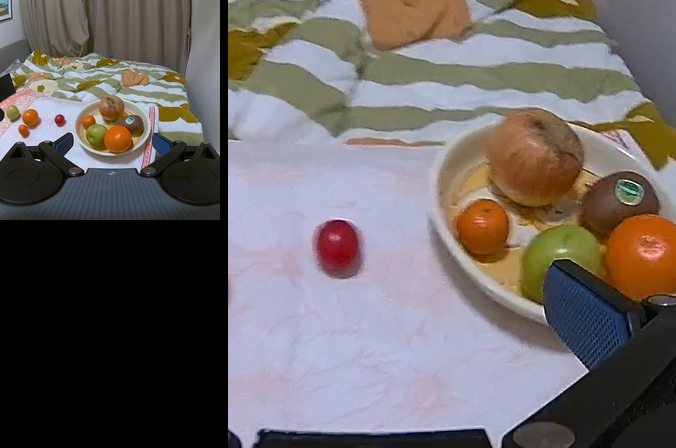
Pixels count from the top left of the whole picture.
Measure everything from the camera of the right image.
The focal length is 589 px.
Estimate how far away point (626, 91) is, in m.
0.897
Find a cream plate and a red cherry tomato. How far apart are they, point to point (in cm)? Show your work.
Cream plate: pixel (451, 241), depth: about 35.4 cm
Red cherry tomato: pixel (338, 245), depth: about 36.1 cm
Difference across the image: about 6.9 cm
Depth difference = 36.1 - 35.4 = 0.7 cm
Distance = sqrt(difference across the image^2 + depth difference^2) = sqrt(6.9^2 + 0.7^2) = 6.9 cm
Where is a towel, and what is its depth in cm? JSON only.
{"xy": [256, 203], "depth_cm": 40.6}
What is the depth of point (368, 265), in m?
0.377
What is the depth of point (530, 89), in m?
0.894
